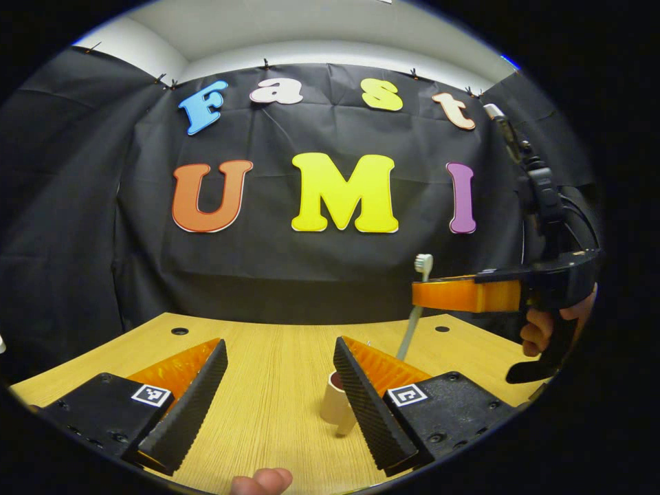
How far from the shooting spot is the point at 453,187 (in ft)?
2.345

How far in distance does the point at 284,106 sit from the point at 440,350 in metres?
1.047

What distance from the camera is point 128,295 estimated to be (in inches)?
19.89

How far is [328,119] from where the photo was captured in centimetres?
70.7

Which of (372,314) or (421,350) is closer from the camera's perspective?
(421,350)

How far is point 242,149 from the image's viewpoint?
2.141ft

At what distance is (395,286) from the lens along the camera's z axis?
2.298 feet

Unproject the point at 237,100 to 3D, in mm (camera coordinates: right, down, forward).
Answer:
(-334, -703, 653)

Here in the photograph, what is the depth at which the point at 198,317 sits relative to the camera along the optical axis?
0.554 m

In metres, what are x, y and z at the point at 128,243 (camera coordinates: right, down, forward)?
(-0.678, -0.021, 0.518)

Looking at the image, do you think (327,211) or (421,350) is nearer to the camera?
(421,350)

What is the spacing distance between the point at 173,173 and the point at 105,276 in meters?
0.490

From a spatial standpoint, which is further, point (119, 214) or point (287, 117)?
point (287, 117)

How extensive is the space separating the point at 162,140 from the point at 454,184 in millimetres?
1148

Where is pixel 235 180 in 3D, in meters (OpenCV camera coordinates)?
(-0.299, -0.254, 0.639)

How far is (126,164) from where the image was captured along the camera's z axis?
19.27 inches

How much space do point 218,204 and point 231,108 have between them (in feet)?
1.575

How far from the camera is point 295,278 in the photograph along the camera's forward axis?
2.093ft

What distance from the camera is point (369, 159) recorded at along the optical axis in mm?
692

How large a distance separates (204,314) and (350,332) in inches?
18.31

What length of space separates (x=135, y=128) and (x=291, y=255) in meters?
0.898
